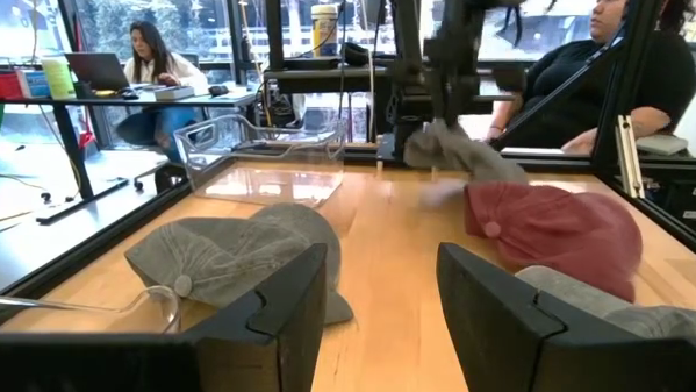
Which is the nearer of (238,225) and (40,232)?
(238,225)

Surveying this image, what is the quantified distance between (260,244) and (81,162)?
2.969 metres

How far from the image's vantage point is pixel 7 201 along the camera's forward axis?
2.714m

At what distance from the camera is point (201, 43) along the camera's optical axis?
339.4 centimetres

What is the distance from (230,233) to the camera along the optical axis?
36.9 cm

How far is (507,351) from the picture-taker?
6.6cm

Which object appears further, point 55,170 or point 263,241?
point 55,170

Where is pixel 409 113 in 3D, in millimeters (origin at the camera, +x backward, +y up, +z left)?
(-700, 153, -114)

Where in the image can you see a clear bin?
(266,158)

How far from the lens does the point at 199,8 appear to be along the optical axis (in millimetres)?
3311

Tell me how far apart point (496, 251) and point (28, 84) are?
272.9 centimetres

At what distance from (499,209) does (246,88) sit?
80.92 inches

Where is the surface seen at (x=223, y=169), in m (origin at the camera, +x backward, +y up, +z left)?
(-0.596, 0.042, 0.197)

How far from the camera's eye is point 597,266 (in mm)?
354

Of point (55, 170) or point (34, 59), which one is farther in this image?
point (55, 170)

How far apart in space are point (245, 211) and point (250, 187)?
4.7 cm

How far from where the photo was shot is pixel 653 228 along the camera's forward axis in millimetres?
505

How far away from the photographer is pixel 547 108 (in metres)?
0.664
